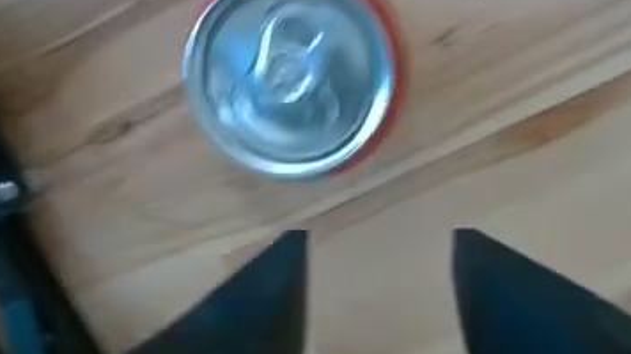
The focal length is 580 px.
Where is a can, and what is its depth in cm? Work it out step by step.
Position in the image: (291, 39)
Edge pixels: (183, 69), (396, 69)
Size in pixels = 396 − 183 = 213 px
Physical size ≈ 5.7 cm
Distance from the camera = focal length × physical size / size in pixels = 580 × 5.7 / 213 = 15.5 cm
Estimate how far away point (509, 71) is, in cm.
26.8
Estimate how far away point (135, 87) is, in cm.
28.1
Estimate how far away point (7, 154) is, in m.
0.270
